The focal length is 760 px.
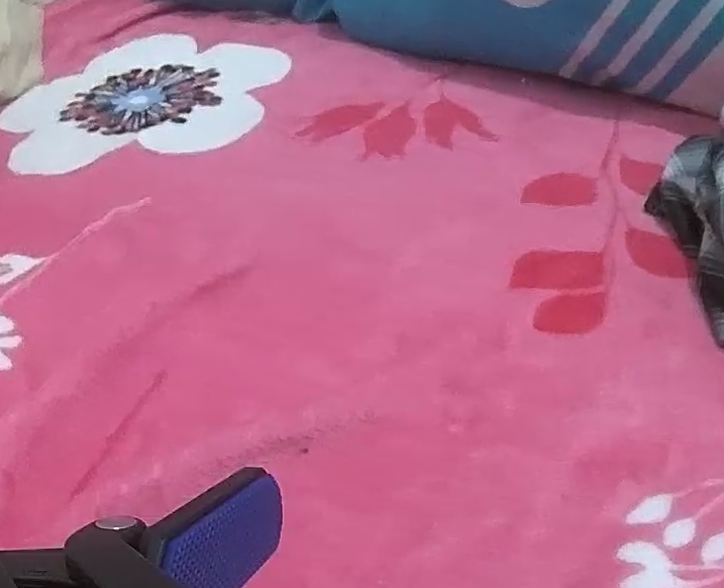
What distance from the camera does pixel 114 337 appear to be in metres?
0.32

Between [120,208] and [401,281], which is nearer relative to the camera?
[401,281]

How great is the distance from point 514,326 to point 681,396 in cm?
7.9

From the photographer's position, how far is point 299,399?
289 mm

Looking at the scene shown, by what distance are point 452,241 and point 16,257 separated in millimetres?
233

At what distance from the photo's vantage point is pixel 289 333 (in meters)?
0.32

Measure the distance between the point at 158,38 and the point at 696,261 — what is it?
0.52m

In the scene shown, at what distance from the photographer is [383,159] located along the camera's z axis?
46.8cm

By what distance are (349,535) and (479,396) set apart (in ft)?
0.27

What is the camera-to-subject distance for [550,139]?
49.2 centimetres

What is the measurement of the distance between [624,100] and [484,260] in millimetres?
248

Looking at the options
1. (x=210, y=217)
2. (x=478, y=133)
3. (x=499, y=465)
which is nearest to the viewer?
(x=499, y=465)

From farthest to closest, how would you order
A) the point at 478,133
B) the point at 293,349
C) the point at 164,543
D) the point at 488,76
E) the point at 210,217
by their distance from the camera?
1. the point at 488,76
2. the point at 478,133
3. the point at 210,217
4. the point at 293,349
5. the point at 164,543

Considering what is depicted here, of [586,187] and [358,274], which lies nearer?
[358,274]

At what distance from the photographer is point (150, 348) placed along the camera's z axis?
312 mm

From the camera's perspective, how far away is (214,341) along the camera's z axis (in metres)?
0.32

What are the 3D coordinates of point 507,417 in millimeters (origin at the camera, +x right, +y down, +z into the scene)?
(54, 47, 280)

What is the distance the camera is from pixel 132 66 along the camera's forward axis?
0.62 m

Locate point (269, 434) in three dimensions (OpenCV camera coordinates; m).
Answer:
(-0.035, 0.051, 0.273)

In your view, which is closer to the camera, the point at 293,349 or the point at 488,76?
the point at 293,349

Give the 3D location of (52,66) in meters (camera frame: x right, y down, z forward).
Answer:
(-0.290, -0.202, 0.628)

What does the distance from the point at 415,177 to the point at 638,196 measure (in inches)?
5.32

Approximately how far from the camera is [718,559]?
0.22 meters
